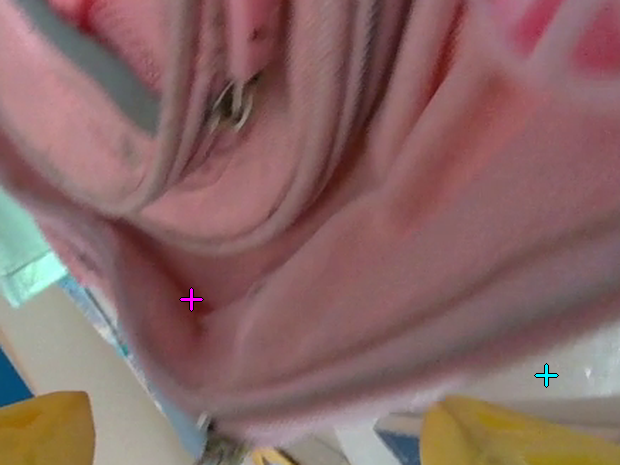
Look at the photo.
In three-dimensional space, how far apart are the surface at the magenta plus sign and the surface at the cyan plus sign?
0.105 m.
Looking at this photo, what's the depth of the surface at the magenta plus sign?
0.161 m.
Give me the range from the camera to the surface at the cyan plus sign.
0.170 m.
